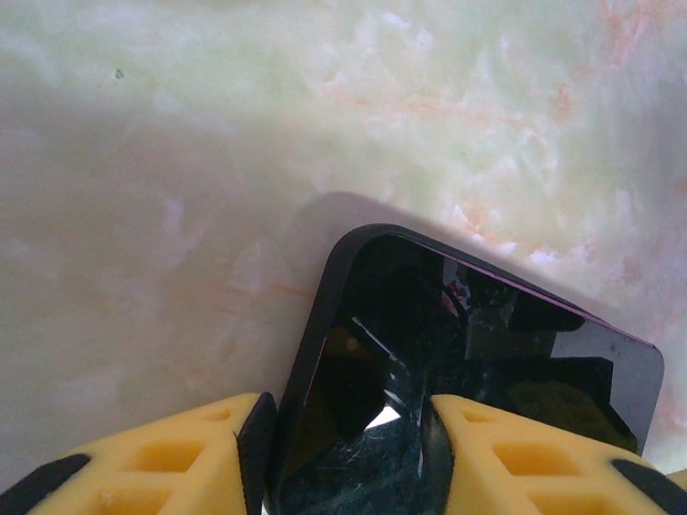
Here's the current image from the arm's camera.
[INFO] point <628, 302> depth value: 0.18 m.
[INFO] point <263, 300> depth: 0.10 m.
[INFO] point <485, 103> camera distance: 0.13 m.
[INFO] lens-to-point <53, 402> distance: 0.08 m.
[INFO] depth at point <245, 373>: 0.09 m.
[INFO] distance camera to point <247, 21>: 0.09 m.
